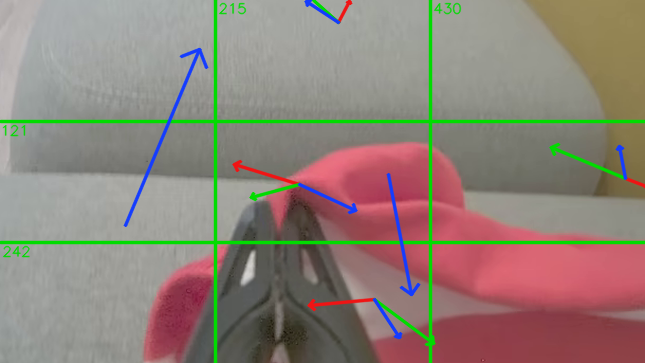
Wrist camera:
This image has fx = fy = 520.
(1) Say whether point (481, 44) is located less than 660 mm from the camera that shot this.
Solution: yes
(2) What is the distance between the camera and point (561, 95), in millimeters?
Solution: roughly 511 mm
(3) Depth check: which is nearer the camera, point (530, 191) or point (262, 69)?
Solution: point (262, 69)
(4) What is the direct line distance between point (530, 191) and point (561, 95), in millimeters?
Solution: roughly 97 mm
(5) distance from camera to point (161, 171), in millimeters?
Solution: roughly 394 mm
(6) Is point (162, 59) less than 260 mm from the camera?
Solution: no
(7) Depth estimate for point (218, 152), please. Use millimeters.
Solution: roughly 403 mm
